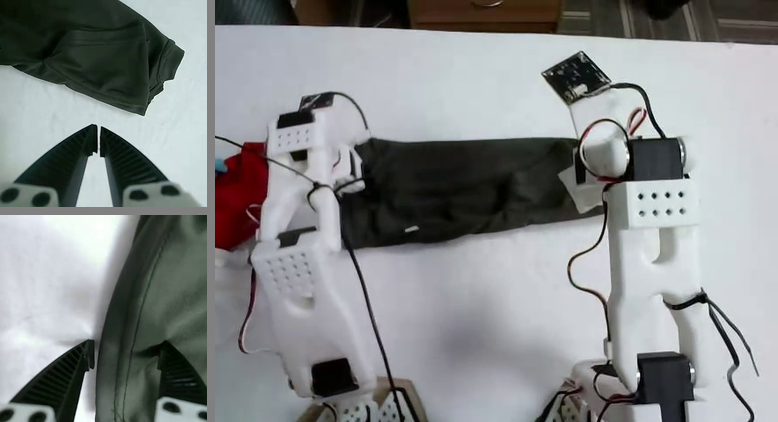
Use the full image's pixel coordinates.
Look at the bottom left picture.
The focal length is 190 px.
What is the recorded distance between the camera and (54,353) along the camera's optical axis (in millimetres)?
128

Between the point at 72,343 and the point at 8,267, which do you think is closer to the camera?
the point at 8,267

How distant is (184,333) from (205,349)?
0.075ft

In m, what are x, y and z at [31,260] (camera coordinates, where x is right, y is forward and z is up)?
(-0.038, 0.102, 0.031)

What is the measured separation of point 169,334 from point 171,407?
0.062 metres

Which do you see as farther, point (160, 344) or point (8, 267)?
point (160, 344)

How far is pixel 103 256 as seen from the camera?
0.107 meters

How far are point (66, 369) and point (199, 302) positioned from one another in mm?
94

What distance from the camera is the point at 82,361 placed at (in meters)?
0.113

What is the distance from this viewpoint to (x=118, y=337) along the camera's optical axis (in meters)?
0.122

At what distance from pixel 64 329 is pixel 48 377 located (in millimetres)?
35

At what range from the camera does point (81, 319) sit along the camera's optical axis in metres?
0.119

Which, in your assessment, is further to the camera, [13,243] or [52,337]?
[52,337]

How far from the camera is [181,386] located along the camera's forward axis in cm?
8.7

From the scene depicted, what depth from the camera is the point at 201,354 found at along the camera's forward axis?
14.2 centimetres

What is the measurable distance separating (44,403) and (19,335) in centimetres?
5.6

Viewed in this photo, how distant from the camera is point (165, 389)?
8.7 centimetres

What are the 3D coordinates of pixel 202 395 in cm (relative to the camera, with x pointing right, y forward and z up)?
(4.1, 8.1, -3.2)

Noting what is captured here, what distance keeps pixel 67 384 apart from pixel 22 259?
2.66 inches

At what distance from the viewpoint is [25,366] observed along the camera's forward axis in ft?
0.432

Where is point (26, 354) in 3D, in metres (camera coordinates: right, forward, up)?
(-0.050, 0.128, -0.024)
